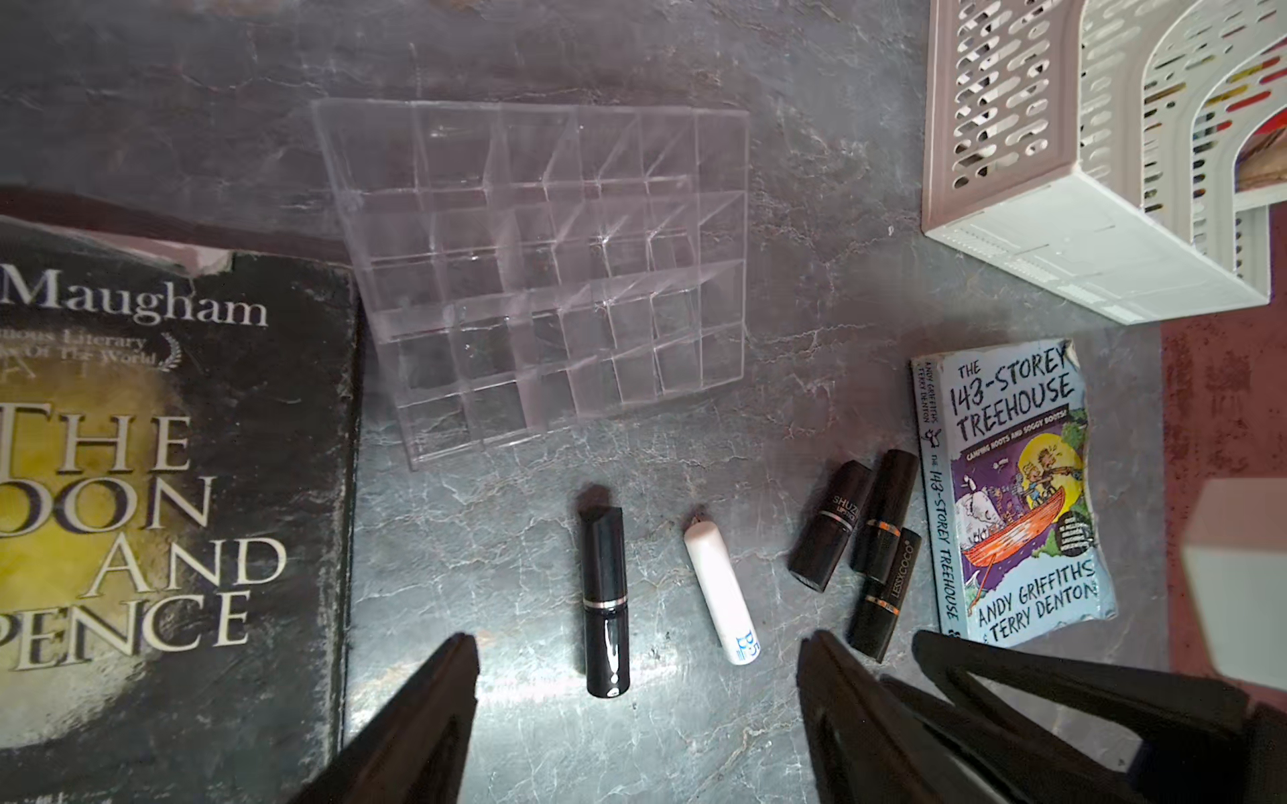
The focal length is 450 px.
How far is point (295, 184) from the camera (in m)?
0.17
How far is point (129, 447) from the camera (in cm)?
13.7
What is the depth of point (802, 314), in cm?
28.1
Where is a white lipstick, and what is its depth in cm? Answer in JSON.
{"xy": [719, 590], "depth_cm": 23.1}
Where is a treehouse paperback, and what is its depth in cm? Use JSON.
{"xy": [1010, 488], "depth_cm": 32.1}
